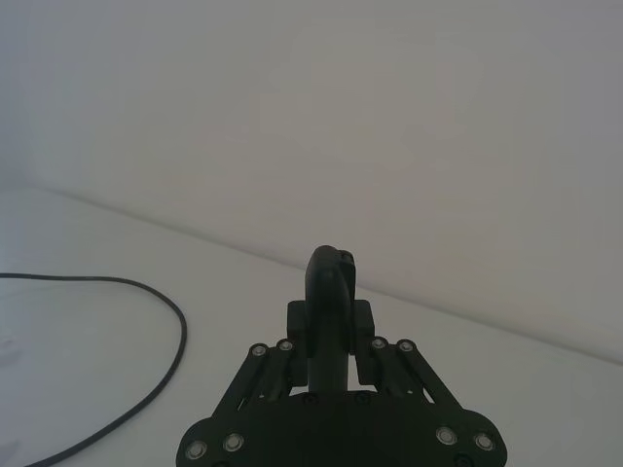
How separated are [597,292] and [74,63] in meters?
0.68

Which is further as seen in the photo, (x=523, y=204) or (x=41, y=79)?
(x=41, y=79)

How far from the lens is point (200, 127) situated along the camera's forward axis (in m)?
0.48

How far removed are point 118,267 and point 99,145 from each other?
0.738ft

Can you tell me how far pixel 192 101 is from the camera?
18.30 inches

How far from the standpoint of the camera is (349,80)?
1.235 feet

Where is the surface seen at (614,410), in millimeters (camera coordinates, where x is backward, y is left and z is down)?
(-319, -257, 148)

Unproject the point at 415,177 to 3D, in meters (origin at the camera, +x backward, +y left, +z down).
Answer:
(-0.393, -0.109, -0.058)

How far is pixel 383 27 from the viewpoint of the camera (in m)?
0.34

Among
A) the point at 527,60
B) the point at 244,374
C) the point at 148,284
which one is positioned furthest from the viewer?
the point at 148,284

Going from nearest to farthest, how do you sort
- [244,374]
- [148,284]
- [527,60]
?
1. [244,374]
2. [527,60]
3. [148,284]

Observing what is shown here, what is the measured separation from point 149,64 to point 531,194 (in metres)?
0.45

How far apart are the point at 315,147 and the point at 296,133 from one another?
27mm

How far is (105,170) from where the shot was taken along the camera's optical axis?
1.942ft

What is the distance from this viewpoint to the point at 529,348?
0.38 metres

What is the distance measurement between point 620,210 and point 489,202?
103 millimetres

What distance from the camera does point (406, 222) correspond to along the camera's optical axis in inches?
16.48

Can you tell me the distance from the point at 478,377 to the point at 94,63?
0.58 m

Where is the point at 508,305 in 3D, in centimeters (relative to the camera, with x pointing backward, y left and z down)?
(-41.0, -21.5, 7.8)

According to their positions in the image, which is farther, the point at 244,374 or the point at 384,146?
the point at 384,146

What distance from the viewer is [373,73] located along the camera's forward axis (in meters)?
0.36

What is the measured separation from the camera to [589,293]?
1.206ft

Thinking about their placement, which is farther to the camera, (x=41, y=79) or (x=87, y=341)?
(x=41, y=79)
